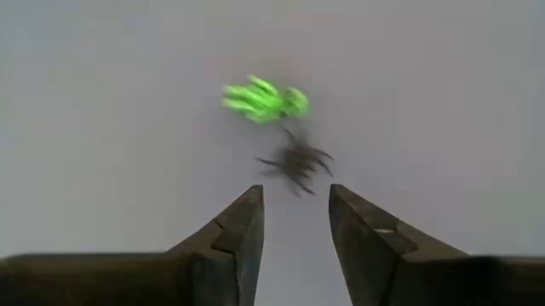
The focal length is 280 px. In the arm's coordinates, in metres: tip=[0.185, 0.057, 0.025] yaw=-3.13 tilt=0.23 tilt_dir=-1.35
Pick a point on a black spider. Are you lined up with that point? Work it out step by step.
Black spider: pixel (297, 161)
Where the gripper would land: (295, 179)
Offset right in the image ≈ 0.001 m
Offset up in the image ≈ 0.010 m
Image right, in the arm's axes = (cos(yaw), sin(yaw)) = (cos(-3.13), sin(-3.13)) = (-1.000, -0.012)
Image up, in the arm's axes = (-sin(yaw), cos(yaw)) = (0.012, -1.000)
Move = offset right × image right + offset up × image up = 0.001 × (-1.000, -0.012) + 0.010 × (0.012, -1.000) = (-0.001, -0.010) m
Target = tip + move = (0.185, 0.057) + (-0.001, -0.010) = (0.184, 0.047) m
Distance to move = √((-0.001)² + (-0.010)²) = 0.010 m
Lined up (within 0.02 m)? 0.010 < 0.02, so yes
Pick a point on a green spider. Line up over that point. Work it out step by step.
Green spider: pixel (265, 100)
Where the gripper would land: (295, 179)
Offset right in the image ≈ -0.015 m
Offset up in the image ≈ 0.040 m
Image right, in the arm's axes = (cos(yaw), sin(yaw)) = (cos(-3.13), sin(-3.13)) = (-1.000, -0.012)
Image up, in the arm's axes = (-sin(yaw), cos(yaw)) = (0.012, -1.000)
Move = offset right × image right + offset up × image up = -0.015 × (-1.000, -0.012) + 0.040 × (0.012, -1.000) = (0.015, -0.040) m
Target = tip + move = (0.185, 0.057) + (0.015, -0.040) = (0.200, 0.017) m
Distance to move = √(0.015² + (-0.040)²) = 0.043 m
Lined up already (within 0.02 m)? 0.043 ≥ 0.02, so no
